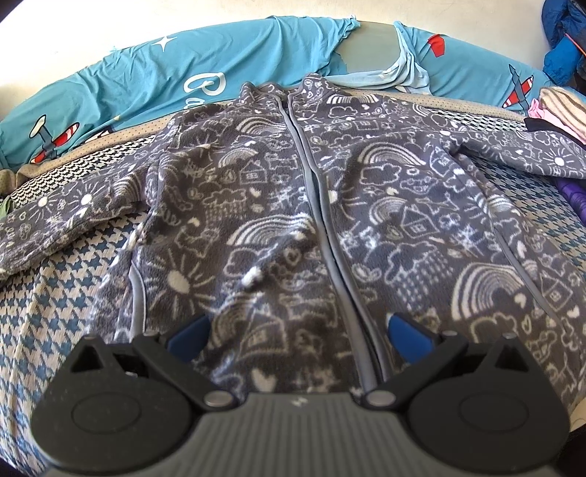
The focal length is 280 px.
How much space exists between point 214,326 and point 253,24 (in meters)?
0.501

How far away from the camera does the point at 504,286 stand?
0.136 meters

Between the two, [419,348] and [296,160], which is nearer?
[419,348]

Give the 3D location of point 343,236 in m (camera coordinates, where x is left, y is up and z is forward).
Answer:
(-0.035, 0.002, 0.190)

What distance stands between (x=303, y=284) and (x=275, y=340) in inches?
1.59

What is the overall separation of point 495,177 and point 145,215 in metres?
0.407

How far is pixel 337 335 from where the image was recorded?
0.127 m

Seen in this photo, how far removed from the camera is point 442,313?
13.0cm

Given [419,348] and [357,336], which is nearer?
[419,348]

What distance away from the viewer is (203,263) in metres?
0.173

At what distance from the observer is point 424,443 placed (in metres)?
0.039

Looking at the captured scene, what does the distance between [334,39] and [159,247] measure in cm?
45.9

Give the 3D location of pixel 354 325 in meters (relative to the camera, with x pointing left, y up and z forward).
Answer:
(-0.031, -0.044, 0.131)

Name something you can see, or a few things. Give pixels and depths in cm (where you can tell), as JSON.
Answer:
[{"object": "turquoise airplane-print sheet", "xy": [146, 79], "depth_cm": 38.0}, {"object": "grey fleece jacket", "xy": [293, 205], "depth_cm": 21.8}, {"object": "houndstooth cover", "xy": [53, 294]}]

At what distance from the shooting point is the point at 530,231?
0.569 feet

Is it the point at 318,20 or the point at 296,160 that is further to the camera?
the point at 318,20

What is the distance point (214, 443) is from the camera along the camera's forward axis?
1.65 inches

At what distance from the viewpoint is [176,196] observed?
210 millimetres
